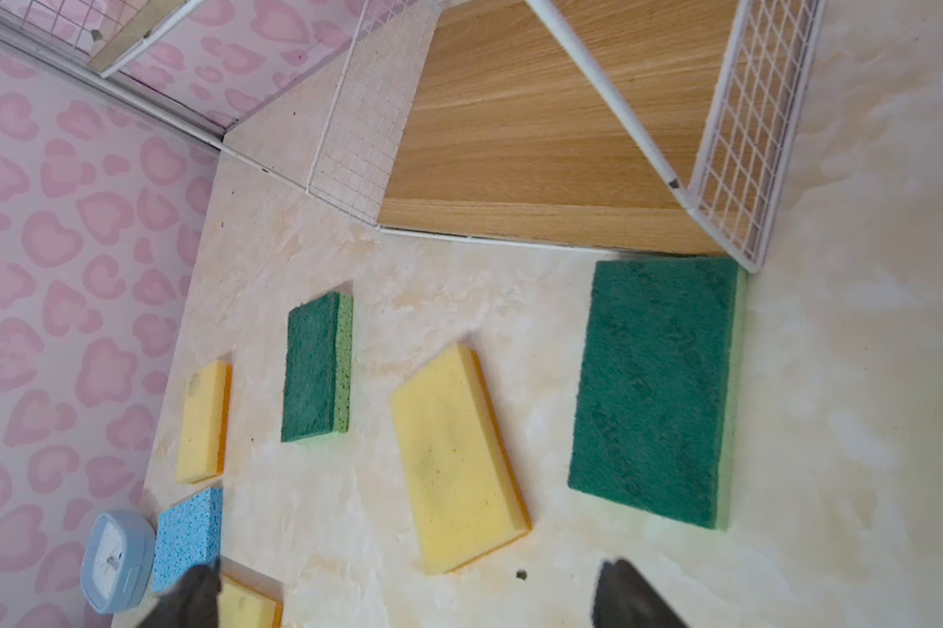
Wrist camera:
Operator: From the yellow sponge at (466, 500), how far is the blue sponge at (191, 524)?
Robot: 37.0 cm
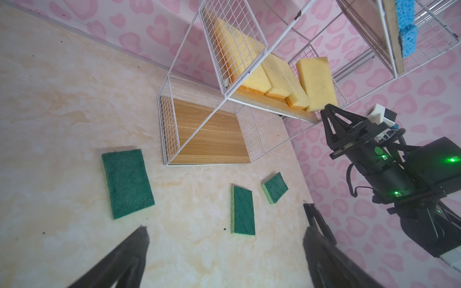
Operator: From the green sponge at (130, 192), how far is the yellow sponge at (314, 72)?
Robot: 46.0 cm
